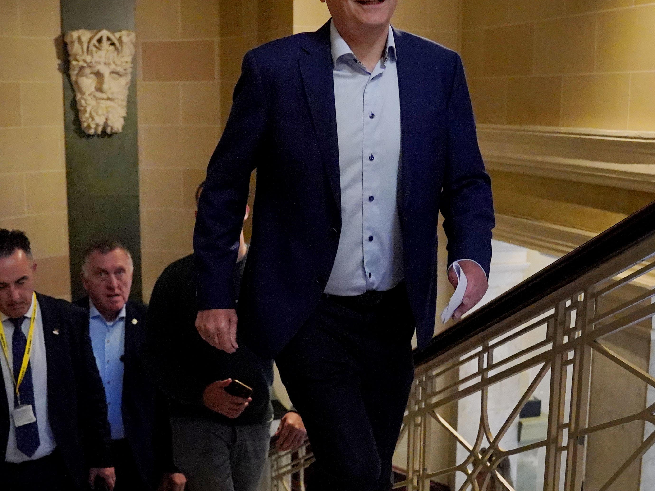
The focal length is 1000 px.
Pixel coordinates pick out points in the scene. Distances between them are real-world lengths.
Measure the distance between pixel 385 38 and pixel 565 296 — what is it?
81cm

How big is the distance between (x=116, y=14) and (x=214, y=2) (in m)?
0.83

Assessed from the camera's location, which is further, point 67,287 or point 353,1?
point 67,287

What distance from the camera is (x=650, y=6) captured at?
606 centimetres

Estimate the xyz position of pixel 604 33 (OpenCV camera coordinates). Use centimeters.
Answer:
(175, -133, 645)

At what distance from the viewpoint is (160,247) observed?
8805mm

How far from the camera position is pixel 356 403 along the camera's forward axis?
2.01 metres

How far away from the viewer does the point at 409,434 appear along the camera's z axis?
129 inches

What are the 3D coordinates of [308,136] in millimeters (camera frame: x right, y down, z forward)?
(-37, -208, 1918)

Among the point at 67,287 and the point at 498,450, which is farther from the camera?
the point at 67,287

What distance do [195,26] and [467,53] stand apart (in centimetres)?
234

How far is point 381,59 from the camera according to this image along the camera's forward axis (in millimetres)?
1989

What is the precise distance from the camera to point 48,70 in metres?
8.24

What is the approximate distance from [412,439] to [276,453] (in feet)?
1.68

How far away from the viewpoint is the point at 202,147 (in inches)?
344

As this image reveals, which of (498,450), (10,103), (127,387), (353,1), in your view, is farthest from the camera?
(10,103)

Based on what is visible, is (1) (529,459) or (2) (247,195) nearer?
(2) (247,195)

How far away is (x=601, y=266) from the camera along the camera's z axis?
2.25 m

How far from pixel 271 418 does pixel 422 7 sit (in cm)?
503

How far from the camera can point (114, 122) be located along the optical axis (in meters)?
8.48

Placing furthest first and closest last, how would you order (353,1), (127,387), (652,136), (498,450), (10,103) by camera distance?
(10,103)
(652,136)
(127,387)
(498,450)
(353,1)

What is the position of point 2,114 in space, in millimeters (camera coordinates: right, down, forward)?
(-2606, -1047, 7993)

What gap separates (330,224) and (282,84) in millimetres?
283
